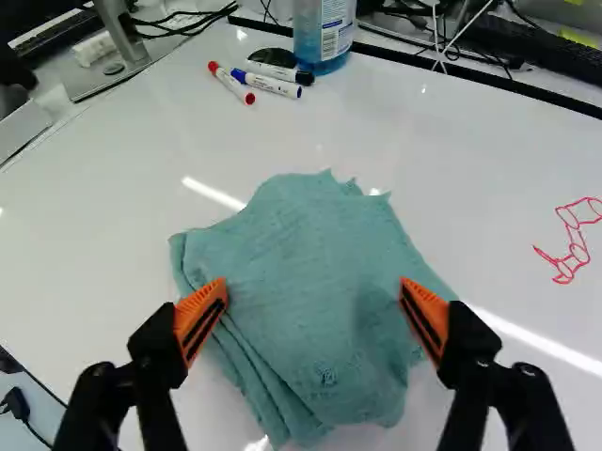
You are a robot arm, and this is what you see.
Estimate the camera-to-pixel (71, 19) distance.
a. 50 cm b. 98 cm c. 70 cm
a
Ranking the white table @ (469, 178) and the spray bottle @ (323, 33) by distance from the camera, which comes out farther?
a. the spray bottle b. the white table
a
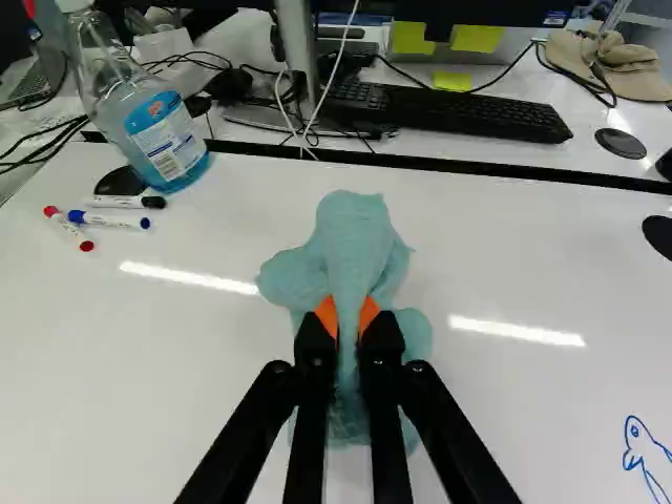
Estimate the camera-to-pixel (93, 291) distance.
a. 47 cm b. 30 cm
b
